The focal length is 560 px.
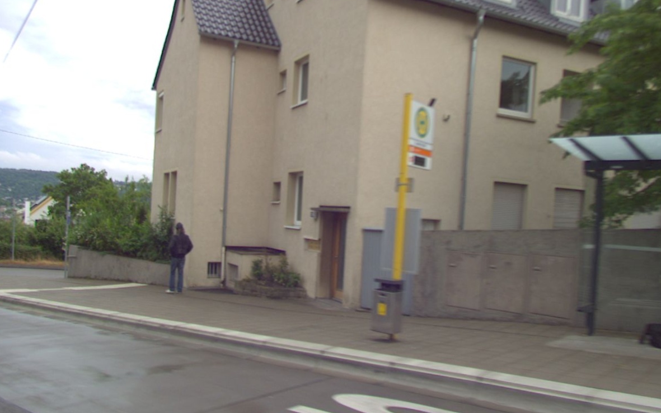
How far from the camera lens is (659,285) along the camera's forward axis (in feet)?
28.4

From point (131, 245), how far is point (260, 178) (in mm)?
5055

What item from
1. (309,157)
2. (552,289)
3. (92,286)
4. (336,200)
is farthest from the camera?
(92,286)

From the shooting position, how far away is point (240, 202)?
1615cm

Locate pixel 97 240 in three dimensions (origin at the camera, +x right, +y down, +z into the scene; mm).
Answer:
(-8753, 1237, 20323)

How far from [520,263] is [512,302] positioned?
0.67m

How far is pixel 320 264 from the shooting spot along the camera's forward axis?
13524mm

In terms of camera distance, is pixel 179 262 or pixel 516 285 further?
pixel 179 262

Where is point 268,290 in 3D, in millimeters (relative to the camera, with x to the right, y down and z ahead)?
(-1531, 2024, 13654)

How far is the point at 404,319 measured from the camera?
35.1 feet

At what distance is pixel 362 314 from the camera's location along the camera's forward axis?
1133 cm

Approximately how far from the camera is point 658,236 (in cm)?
862

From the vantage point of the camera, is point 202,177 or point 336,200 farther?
point 202,177

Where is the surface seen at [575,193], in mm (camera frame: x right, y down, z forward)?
(6514, -315, 15441)

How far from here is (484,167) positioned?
13753mm

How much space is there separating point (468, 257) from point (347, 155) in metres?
3.57

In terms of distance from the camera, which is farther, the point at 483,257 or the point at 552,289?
the point at 483,257

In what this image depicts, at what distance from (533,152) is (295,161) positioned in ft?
19.8

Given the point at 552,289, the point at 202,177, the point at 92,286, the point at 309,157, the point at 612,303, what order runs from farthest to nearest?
the point at 92,286 > the point at 202,177 > the point at 309,157 > the point at 552,289 > the point at 612,303

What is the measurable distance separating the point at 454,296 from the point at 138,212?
1320 centimetres

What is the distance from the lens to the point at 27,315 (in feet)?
37.8

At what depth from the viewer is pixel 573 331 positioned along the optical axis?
9.04 meters

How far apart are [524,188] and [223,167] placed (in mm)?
8079
